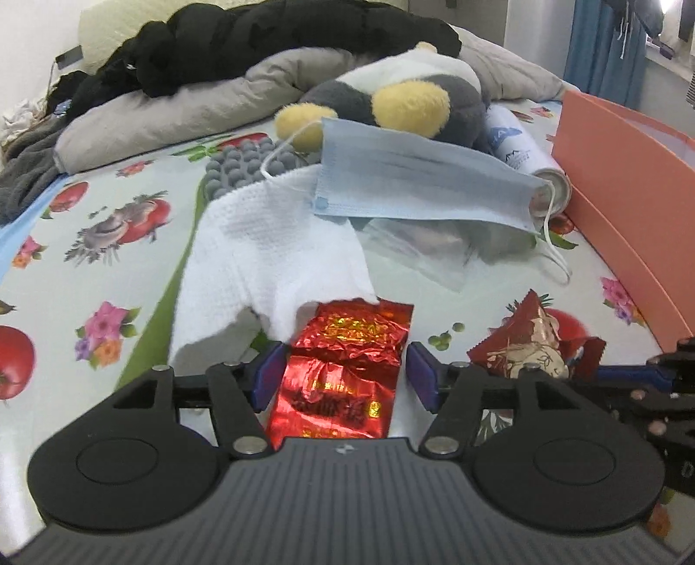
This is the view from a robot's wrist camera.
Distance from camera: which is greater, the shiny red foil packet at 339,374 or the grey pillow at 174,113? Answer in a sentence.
It would be the grey pillow.
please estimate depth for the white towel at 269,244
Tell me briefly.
20.6 cm from the camera.
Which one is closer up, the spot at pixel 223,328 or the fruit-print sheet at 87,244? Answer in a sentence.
The nearer one is the spot at pixel 223,328.
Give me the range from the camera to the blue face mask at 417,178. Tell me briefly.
Roughly 23.4 cm.
